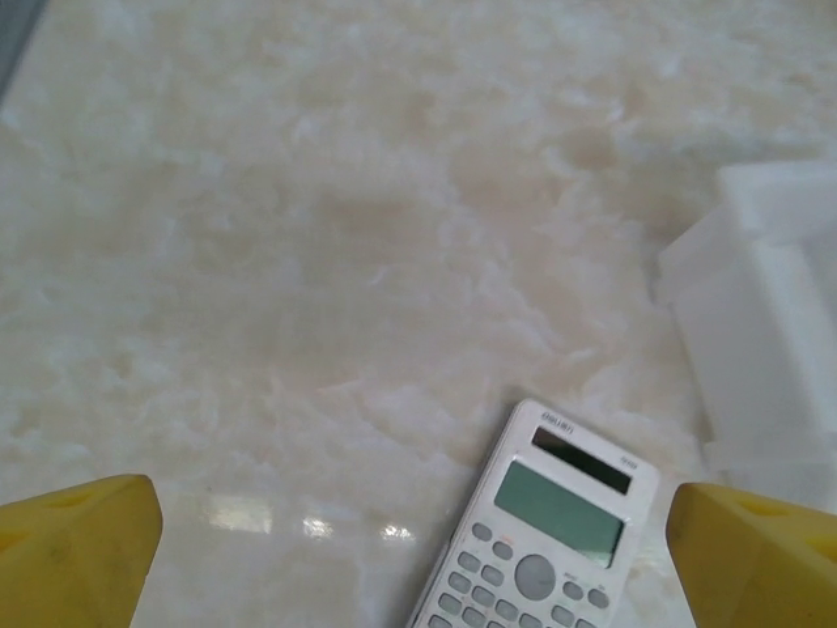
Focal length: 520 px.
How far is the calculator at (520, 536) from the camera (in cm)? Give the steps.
True size ≈ 7.8 cm
Edge pixels: (465, 510), (623, 585)
Size in pixels = √((623 - 465)² + (585 - 510)²) = 175 px
Depth = focal length · true size / size in pixels = 520 · 7.8 / 175 = 23.2 cm
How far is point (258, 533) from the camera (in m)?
0.23
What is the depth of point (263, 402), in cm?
25.4
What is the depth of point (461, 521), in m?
0.23
